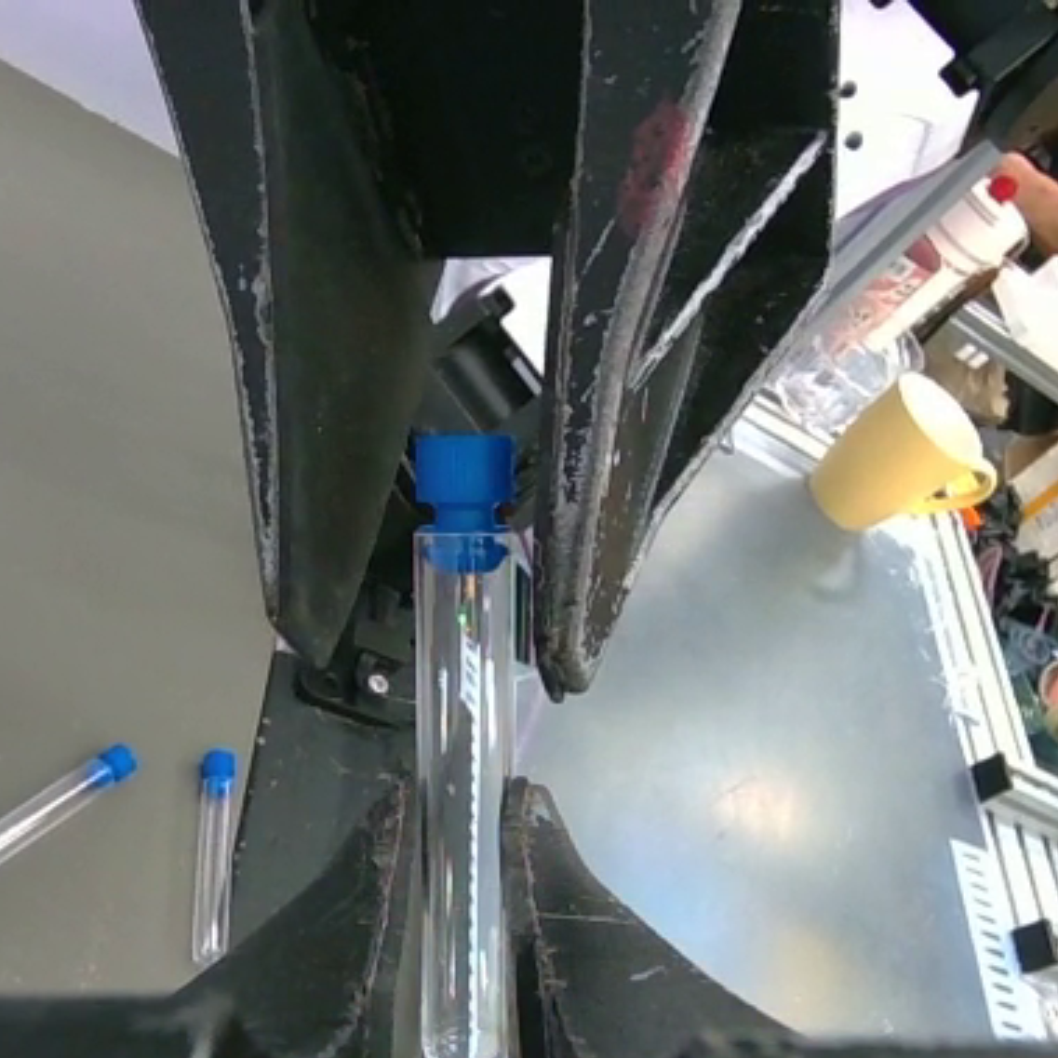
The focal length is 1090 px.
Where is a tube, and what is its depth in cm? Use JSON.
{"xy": [464, 565], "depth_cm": 13.6}
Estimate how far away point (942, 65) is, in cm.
40.5
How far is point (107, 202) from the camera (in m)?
0.593
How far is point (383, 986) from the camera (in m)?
0.085
